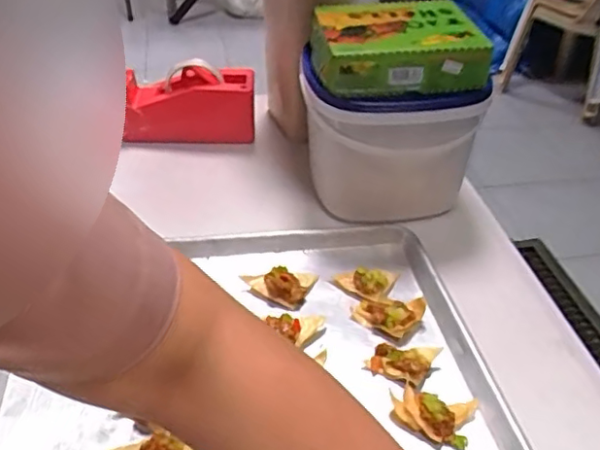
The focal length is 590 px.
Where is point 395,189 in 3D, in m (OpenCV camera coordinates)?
(0.118, -0.044, 0.732)

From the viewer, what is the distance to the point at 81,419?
0.534 metres

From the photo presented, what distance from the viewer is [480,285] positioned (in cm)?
69.1

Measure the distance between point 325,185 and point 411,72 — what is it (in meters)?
0.185

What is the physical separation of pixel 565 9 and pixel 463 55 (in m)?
2.146

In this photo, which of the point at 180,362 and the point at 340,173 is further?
the point at 340,173

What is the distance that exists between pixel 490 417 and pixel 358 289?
191mm

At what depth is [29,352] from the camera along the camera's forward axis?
0.785 ft

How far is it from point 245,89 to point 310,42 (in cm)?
15.8

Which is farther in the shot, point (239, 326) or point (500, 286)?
point (500, 286)

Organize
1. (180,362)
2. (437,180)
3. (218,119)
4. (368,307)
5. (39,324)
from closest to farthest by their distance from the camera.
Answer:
1. (39,324)
2. (180,362)
3. (368,307)
4. (437,180)
5. (218,119)

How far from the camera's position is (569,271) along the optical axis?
1.881 meters

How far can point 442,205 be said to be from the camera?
2.529 ft

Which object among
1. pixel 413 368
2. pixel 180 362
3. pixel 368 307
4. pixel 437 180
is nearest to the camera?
pixel 180 362

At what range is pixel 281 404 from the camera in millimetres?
290

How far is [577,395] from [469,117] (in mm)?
317

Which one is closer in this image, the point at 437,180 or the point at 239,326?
the point at 239,326

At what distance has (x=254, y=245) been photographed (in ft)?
2.394

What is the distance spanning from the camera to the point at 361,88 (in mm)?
672

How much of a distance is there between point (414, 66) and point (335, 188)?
7.33 inches

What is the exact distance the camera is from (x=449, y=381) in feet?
1.924

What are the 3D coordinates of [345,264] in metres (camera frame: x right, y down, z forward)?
(0.056, 0.049, 0.735)

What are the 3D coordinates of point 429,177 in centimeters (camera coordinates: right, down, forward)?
(15.4, -5.7, 70.6)
